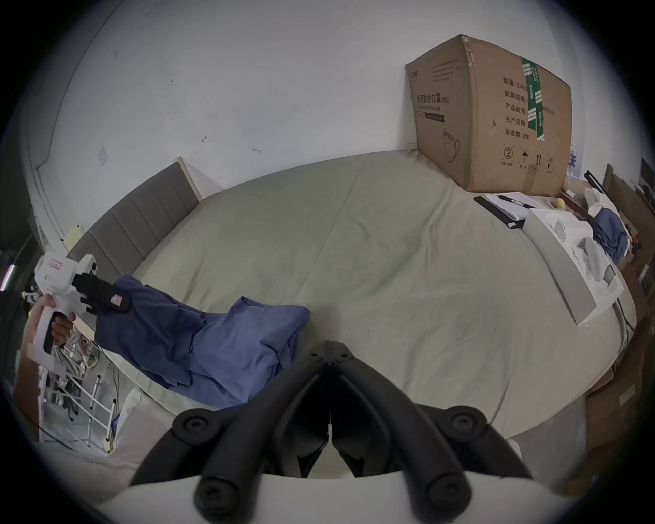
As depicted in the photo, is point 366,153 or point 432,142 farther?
point 366,153

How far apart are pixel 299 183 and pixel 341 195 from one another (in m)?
0.28

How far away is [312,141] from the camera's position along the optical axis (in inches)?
37.37

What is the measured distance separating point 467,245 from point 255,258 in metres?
0.47

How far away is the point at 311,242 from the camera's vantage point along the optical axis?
44.1cm

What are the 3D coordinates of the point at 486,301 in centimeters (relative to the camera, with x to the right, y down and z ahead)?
(25.2, 6.2, 23.6)

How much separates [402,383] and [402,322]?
0.09 m

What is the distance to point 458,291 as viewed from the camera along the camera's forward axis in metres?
0.27

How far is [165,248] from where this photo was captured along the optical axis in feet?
2.33

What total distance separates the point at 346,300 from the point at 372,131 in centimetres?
98.2

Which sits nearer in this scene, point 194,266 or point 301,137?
point 194,266

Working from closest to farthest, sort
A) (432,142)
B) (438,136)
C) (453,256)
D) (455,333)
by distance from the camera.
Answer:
(455,333)
(453,256)
(438,136)
(432,142)

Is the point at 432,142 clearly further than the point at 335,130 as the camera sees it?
No

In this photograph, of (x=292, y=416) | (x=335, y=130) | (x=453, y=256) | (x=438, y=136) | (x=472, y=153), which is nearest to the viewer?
(x=292, y=416)

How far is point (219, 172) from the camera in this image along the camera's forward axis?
109.2 centimetres

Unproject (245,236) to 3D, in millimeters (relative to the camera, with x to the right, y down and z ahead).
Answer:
(-243, -78, 544)

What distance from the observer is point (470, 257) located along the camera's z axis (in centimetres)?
30.5

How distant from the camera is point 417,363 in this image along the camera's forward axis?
210 mm

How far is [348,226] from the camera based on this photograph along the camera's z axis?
0.46 meters

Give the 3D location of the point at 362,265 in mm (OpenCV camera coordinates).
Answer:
(65, 6, 354)

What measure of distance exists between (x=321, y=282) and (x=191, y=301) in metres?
0.33

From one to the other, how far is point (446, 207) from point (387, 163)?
17.36 inches

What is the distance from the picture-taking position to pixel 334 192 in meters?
0.62
